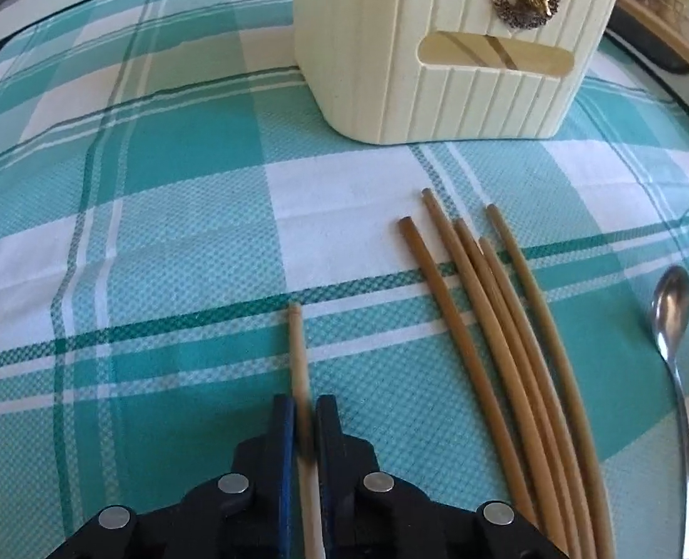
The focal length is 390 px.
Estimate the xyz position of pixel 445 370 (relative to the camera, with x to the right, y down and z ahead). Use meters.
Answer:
(0.037, 0.032, 0.133)

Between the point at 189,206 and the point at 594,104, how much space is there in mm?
324

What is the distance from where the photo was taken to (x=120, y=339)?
0.128 metres

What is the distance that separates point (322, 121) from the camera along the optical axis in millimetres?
199

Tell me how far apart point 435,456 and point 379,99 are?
15.1cm

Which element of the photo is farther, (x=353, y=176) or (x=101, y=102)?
(x=101, y=102)

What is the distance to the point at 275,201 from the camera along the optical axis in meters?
0.166

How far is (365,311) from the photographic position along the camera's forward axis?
0.143 meters

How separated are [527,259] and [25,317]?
227mm

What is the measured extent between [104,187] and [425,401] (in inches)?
7.10

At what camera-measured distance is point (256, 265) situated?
149 mm

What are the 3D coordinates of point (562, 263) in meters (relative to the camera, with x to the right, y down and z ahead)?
(0.104, -0.009, 0.163)

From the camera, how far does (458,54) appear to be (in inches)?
5.90

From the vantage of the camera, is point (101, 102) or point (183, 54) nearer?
point (101, 102)

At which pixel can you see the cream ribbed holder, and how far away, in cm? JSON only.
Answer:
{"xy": [434, 21], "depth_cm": 13.2}

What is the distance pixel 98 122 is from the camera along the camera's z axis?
0.647 feet

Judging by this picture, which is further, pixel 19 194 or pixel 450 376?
pixel 19 194

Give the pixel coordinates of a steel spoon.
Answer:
[673,315]

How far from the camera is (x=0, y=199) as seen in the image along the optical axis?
0.163 metres
